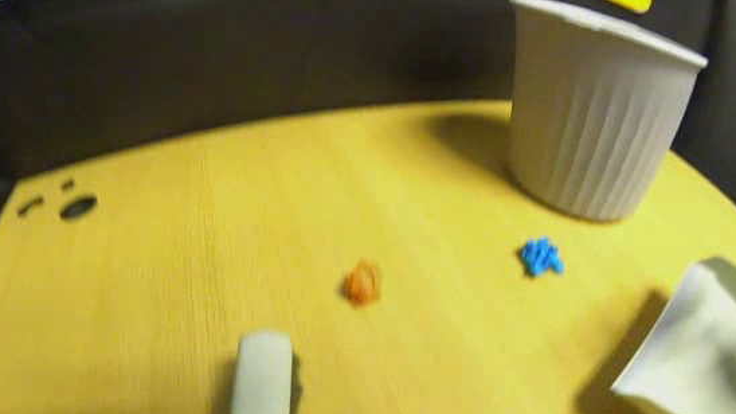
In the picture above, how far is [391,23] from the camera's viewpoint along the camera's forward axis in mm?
516

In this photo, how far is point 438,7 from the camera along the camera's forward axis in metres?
0.519

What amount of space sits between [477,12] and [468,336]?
497 millimetres

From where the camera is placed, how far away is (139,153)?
0.561m

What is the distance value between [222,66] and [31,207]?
33.7 cm

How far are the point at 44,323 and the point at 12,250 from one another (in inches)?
6.41

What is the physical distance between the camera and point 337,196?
18.85 inches

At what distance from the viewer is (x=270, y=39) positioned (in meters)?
0.472

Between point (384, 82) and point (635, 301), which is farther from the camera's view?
point (384, 82)

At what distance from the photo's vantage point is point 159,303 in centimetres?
34.0

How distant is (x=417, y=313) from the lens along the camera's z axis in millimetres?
341

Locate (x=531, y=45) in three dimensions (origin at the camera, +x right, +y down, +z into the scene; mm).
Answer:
(178, -202, 406)

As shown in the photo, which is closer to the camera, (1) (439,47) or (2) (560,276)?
(2) (560,276)

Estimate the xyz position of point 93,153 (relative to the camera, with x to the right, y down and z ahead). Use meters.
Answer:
(-0.348, -0.100, 0.481)

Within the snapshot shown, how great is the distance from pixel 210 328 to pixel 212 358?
0.109 feet

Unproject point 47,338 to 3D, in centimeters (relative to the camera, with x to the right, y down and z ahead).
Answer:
(-29.0, 12.2, 29.3)

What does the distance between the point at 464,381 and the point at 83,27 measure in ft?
1.706

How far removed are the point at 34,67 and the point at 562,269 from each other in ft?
1.953

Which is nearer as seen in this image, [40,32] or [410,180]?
[40,32]

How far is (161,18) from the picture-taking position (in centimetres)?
39.1

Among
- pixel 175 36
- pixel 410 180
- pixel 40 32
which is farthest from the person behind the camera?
pixel 410 180

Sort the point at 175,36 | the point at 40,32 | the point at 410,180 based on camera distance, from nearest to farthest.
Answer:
1. the point at 40,32
2. the point at 175,36
3. the point at 410,180

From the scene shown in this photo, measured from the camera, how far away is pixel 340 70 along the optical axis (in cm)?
55.2
